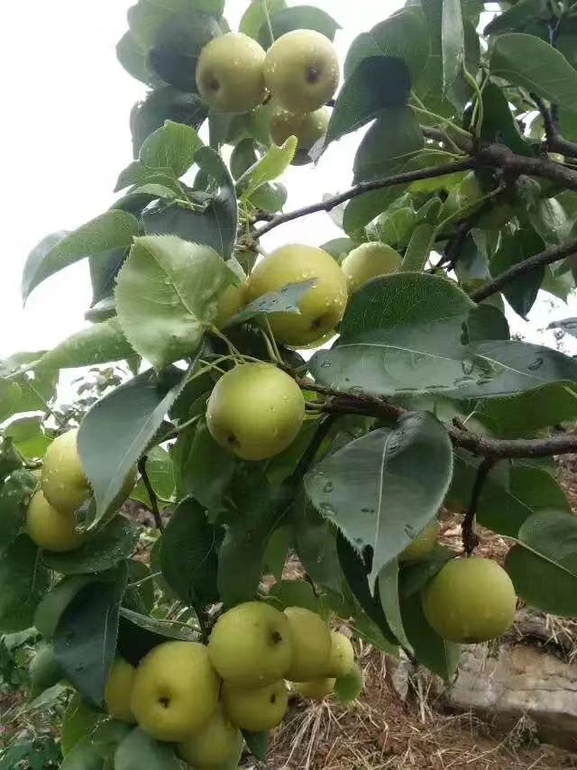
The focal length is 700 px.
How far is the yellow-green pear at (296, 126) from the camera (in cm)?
74.1
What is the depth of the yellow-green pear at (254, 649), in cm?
56.3
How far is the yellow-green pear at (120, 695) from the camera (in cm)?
62.5
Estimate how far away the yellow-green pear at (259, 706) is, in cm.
60.2
